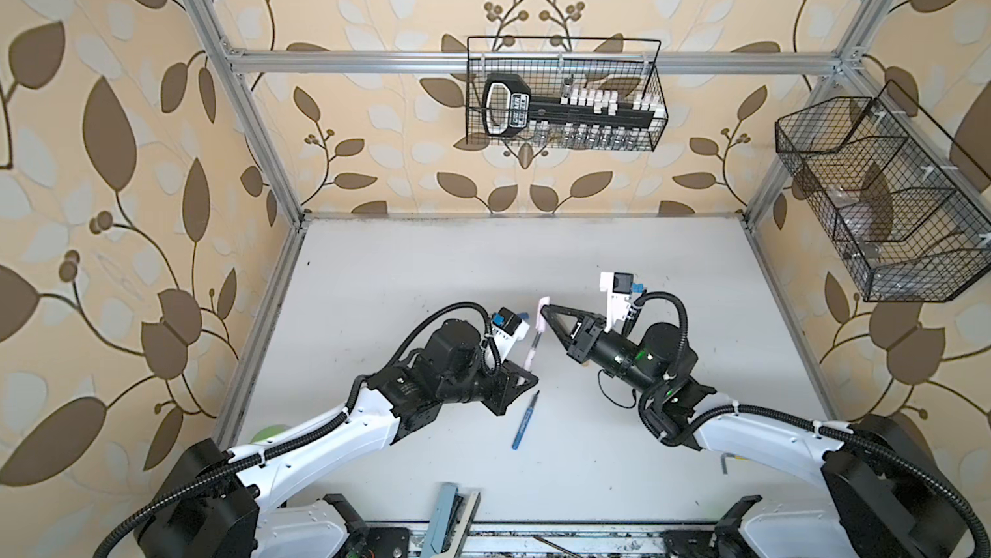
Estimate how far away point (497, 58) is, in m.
0.912
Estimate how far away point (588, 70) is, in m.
0.927
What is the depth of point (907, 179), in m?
0.756
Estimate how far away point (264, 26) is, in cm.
90.1
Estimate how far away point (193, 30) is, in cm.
87.6
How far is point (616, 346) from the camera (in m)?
0.697
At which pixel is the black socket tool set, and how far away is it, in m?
(508, 106), 0.848 m
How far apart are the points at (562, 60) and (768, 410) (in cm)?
68.8
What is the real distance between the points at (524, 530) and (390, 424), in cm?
37.6
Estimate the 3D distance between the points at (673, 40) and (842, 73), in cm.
33.1
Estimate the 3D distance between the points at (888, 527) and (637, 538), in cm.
42.9
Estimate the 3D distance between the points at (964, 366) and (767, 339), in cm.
30.5
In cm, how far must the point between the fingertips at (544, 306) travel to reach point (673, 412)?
24.1
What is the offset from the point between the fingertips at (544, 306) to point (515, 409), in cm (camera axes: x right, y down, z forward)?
-3.9, 20.8, 14.3
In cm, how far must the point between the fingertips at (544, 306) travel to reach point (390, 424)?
31.2
